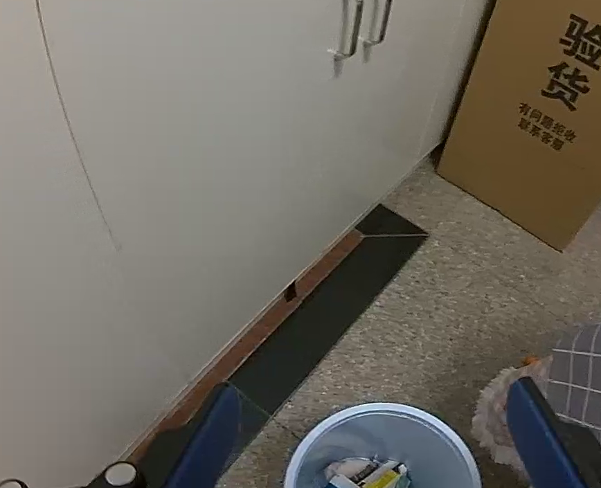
camera depth of pixel (416, 398): 76.9 centimetres
d_depth(pixel (446, 194), pixel (292, 347)): 28.2 centimetres
pixel (256, 250) depth (from camera): 65.2 centimetres
distance from camera to pixel (522, 92): 84.3 centimetres
distance between pixel (433, 403) and pixel (416, 398): 3.5 centimetres
pixel (442, 338) camera depth: 85.1 centimetres
sensor-to-pixel (433, 403) distance: 76.2 centimetres
